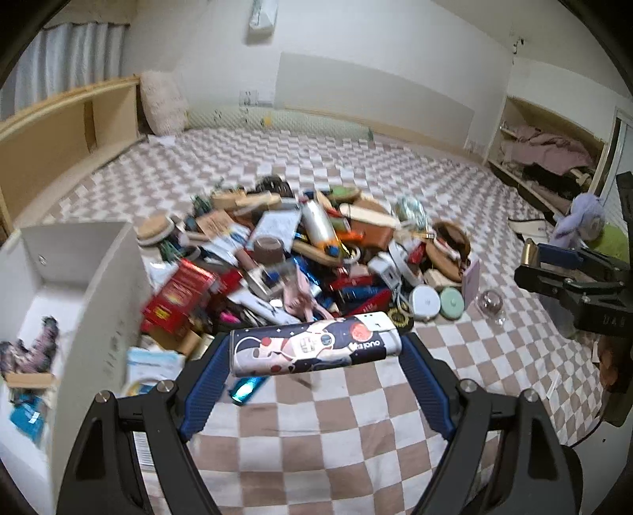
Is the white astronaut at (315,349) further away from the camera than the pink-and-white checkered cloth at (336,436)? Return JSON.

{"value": false}

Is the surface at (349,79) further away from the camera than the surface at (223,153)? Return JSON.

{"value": true}

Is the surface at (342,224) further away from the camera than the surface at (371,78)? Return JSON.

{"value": false}

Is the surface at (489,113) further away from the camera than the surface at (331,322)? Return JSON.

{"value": true}

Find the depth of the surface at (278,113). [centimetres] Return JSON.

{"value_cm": 95}

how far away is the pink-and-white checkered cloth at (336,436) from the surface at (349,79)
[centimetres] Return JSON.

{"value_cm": 134}

